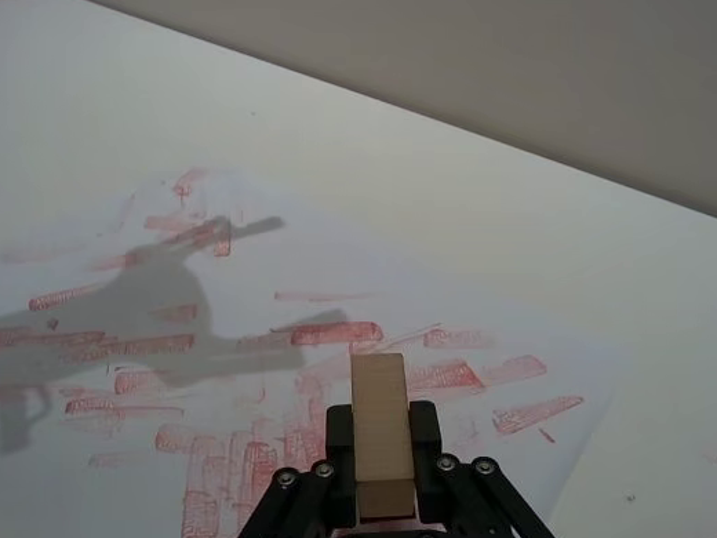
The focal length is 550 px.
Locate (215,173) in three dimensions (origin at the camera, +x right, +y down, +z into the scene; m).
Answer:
(-0.094, -0.063, 0.362)

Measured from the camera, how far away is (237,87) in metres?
0.466

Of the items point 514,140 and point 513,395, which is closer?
point 513,395

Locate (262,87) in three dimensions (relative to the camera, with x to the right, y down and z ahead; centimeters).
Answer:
(-8.2, -15.5, 46.7)

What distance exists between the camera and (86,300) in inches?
10.37

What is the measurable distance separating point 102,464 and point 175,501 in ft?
0.110

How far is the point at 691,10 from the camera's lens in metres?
0.295

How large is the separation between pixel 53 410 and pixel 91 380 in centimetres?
1.8

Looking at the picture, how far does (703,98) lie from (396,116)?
8.20 inches

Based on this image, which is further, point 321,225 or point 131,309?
point 321,225

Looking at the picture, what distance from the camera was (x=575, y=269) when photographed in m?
0.301

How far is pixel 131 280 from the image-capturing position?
0.275m

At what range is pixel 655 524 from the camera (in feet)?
0.639

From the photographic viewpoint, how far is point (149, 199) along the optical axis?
0.333 m

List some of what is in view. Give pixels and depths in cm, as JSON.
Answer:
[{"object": "white table", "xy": [94, 73], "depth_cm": 48.2}, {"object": "stamp", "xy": [381, 435], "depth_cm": 15.7}]

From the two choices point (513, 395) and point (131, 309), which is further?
point (131, 309)

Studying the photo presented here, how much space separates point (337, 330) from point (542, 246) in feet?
0.459

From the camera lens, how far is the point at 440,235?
0.320 meters
